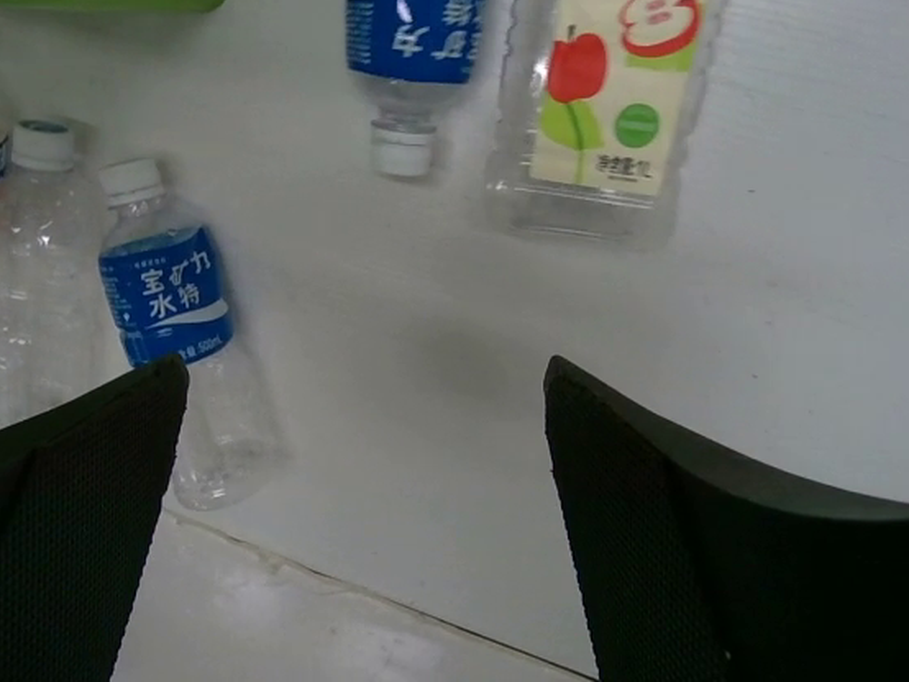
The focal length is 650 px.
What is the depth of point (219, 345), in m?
0.374
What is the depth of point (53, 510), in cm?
9.2
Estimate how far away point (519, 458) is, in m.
0.400
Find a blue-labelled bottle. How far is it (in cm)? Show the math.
Location: (158, 263)
Edge pixels: (125, 351), (230, 313)
Apparent span = √((230 - 125)² + (351 - 313)²) = 112 px
Physical span ≈ 6.2 cm
Depth = focal length × physical span / apparent span = 650 × 6.2 / 112 = 36.0 cm
